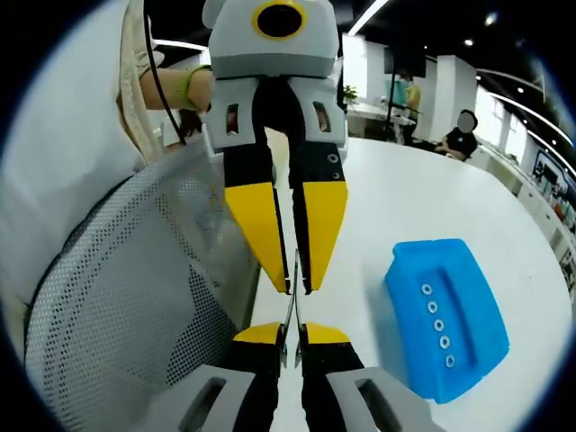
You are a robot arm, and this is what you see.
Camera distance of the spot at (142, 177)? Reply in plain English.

The spot at (142, 177) sits about 13.8 centimeters away.

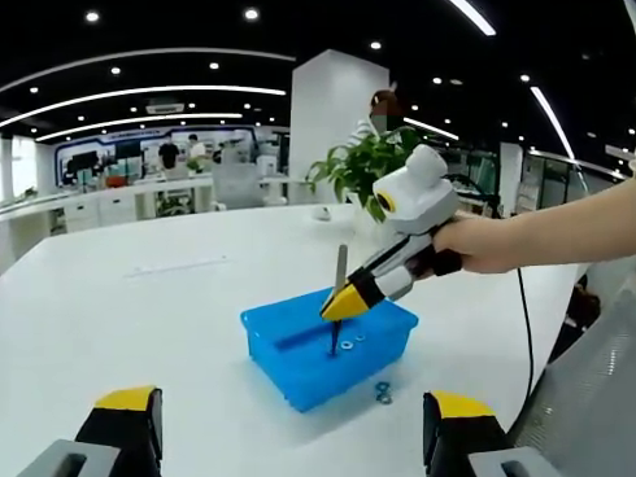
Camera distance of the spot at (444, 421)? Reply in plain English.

The spot at (444, 421) sits about 7.3 centimeters away.

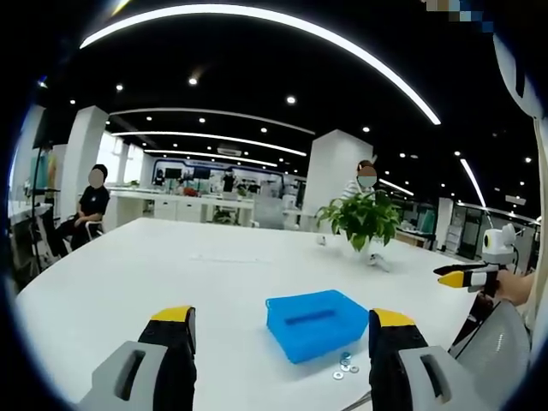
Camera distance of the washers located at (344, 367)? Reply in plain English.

The washers located at (344, 367) sits about 19.8 centimeters away.

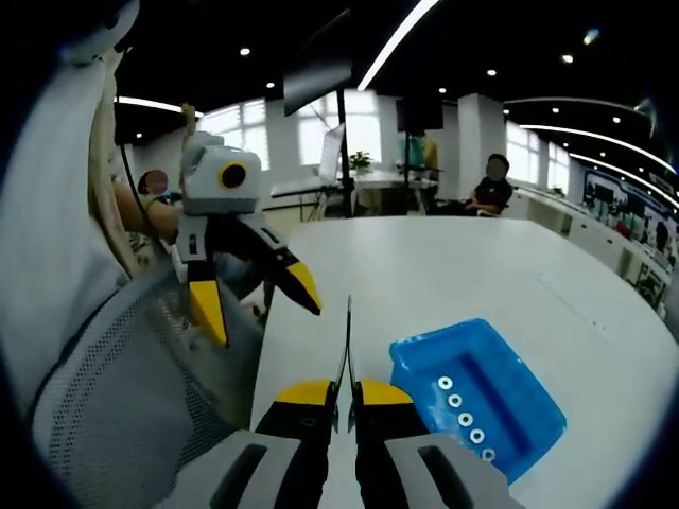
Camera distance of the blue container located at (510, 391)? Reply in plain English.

The blue container located at (510, 391) sits about 15.3 centimeters away.

